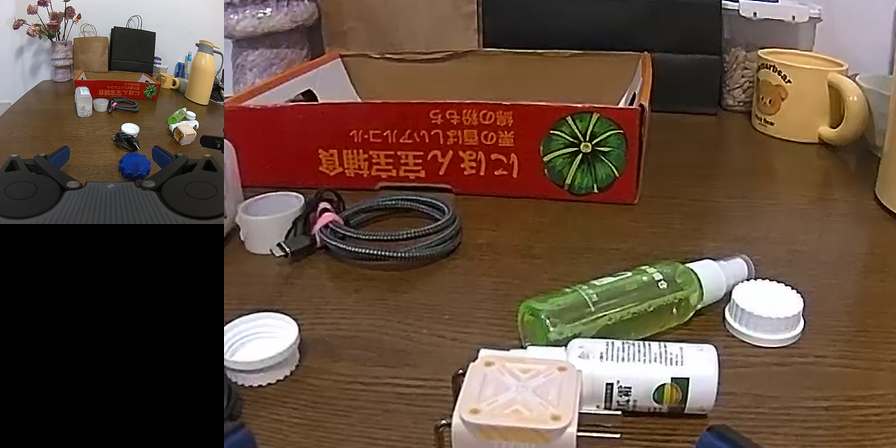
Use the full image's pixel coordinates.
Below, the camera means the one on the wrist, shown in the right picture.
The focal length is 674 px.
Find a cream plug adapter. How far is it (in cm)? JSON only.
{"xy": [514, 421], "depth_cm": 22.0}
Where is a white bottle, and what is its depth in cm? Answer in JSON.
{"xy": [643, 375], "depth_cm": 25.2}
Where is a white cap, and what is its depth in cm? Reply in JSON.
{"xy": [765, 310], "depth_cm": 30.1}
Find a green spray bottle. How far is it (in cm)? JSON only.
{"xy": [625, 299], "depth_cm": 29.2}
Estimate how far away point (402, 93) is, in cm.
69.1
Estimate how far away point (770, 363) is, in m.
0.290
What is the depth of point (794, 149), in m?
0.563
